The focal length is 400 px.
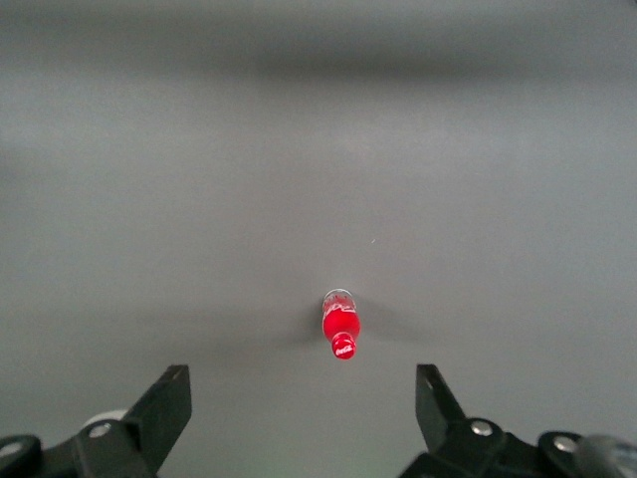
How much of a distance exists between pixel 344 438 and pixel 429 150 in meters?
0.506

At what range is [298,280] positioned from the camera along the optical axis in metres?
0.639

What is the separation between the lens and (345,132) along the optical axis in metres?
0.608

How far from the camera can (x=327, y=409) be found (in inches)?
26.59

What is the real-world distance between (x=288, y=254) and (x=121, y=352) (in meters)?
0.324

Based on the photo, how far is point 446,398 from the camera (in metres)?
0.116

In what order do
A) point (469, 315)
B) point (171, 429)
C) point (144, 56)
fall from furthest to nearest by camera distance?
1. point (469, 315)
2. point (144, 56)
3. point (171, 429)

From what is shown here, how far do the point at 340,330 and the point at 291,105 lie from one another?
0.342 m

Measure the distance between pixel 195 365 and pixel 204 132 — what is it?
1.275ft

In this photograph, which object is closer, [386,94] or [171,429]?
[171,429]

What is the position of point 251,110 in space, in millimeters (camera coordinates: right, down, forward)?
(-112, -192, 602)

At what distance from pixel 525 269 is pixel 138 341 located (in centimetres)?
64.1

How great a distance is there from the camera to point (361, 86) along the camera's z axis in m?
0.599

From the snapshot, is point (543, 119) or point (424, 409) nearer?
point (424, 409)

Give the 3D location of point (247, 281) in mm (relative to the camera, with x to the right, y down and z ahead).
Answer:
(-125, 73, 639)

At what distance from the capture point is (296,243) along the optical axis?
632 mm

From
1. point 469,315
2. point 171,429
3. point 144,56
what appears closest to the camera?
point 171,429

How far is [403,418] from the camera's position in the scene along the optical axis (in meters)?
0.695

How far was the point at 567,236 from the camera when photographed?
24.79 inches

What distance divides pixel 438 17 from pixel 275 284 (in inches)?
18.61

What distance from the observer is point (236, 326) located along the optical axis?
25.54 inches

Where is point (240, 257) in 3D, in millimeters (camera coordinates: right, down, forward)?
(-135, 34, 634)

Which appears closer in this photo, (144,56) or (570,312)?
(144,56)
